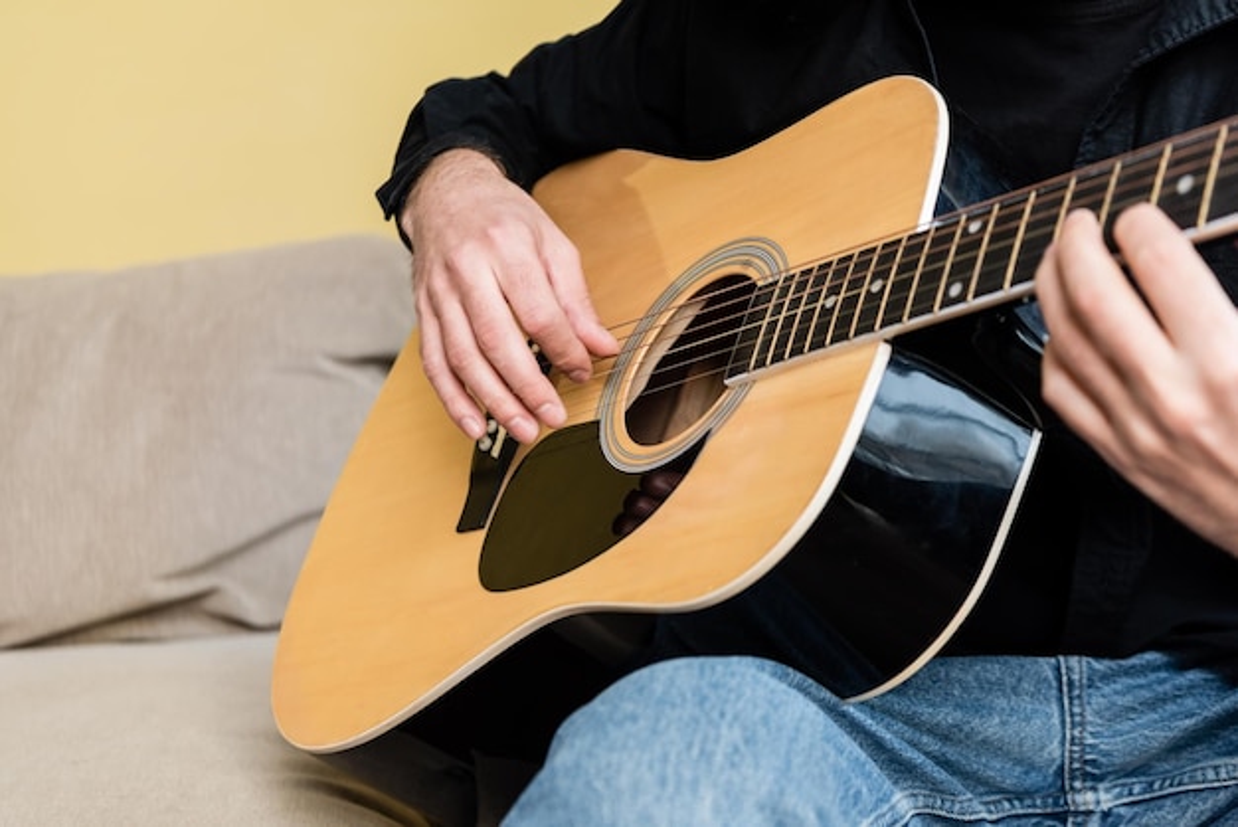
The camera is separated from the fret wire at pixel 1213,175 by 893 mm.
The real-world length of the fret wire at pixel 1213,175 comes to approximately 46 mm.
